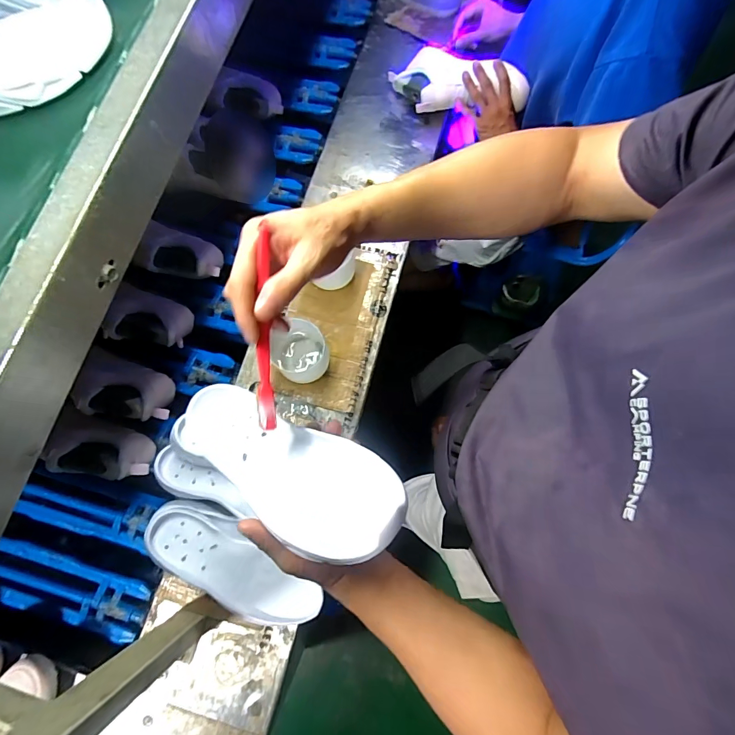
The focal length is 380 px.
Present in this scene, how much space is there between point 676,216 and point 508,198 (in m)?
0.139

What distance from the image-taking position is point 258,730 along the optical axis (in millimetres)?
569

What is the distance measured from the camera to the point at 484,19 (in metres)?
0.778

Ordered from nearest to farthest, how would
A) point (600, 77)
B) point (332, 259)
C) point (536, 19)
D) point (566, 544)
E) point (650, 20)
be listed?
point (566, 544), point (332, 259), point (650, 20), point (600, 77), point (536, 19)

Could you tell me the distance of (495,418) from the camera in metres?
0.338

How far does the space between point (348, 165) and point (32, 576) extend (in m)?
0.966

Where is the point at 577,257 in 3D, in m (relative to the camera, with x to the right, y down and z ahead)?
(0.528, -0.277, 0.964)

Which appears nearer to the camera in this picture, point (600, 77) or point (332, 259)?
point (332, 259)

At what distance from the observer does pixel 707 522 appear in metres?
0.161

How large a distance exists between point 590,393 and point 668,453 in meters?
0.076

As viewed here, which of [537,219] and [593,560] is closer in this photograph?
[593,560]

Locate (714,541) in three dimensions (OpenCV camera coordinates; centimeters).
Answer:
(14.1, 7.1, 15.6)

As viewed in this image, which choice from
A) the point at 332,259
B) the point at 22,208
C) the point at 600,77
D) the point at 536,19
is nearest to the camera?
the point at 332,259

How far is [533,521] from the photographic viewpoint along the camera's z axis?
271mm

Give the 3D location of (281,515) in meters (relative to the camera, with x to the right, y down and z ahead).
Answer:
(-0.074, 0.128, 0.331)

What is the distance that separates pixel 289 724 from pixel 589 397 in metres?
1.331

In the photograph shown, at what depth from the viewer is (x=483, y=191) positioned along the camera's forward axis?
0.350 meters

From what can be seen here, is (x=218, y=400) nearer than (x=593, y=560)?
No

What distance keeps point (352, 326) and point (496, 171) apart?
40.9 centimetres

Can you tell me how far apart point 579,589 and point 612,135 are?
13.68 inches

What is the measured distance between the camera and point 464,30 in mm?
785

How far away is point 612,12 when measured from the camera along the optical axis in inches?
19.67

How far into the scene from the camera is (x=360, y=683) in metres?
1.123
